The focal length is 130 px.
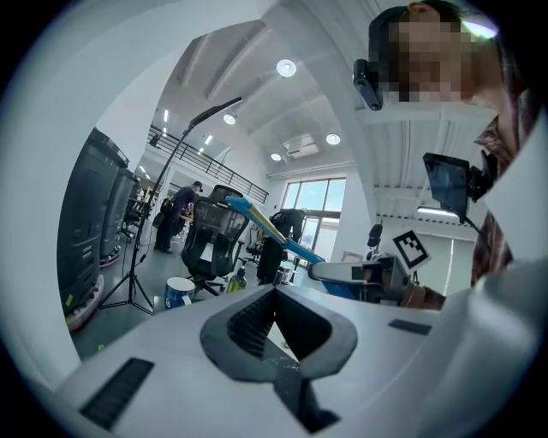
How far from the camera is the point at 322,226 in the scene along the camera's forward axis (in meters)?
5.620

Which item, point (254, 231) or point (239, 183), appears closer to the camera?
point (254, 231)

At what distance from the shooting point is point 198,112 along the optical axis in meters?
4.389

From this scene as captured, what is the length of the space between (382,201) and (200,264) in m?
3.967

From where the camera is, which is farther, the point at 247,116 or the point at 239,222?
the point at 247,116

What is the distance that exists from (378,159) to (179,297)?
112.91 inches

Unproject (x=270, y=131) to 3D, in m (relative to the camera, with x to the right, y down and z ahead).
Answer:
(-0.170, -4.253, 5.506)

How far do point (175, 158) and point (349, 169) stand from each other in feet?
24.641

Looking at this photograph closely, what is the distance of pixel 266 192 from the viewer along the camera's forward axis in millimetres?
7725

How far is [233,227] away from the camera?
1148 mm

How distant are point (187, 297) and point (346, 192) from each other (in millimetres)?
5741

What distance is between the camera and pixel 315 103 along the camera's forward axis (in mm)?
3612

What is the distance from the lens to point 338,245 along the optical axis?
14.782 feet

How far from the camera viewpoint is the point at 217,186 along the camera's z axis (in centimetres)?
109.4

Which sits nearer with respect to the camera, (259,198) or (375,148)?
(375,148)

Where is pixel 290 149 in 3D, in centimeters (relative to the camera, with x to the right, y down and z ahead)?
(76.5, -317.5, 537.4)

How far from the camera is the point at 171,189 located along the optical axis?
191.31 inches

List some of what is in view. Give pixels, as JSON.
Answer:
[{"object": "raised squeegee", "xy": [265, 225]}]
